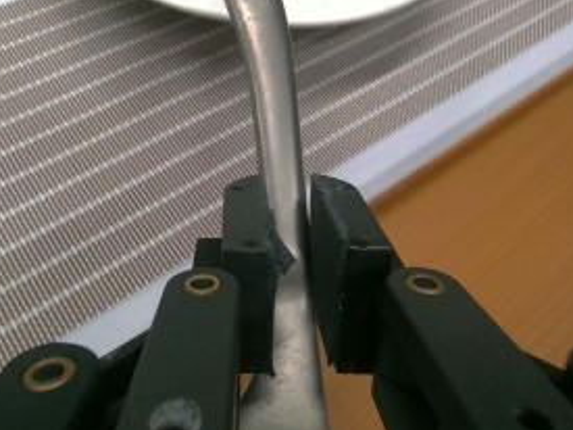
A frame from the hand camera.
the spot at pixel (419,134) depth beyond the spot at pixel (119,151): 35 millimeters
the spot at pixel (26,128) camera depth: 173 millimeters
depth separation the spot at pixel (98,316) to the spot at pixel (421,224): 36 millimeters
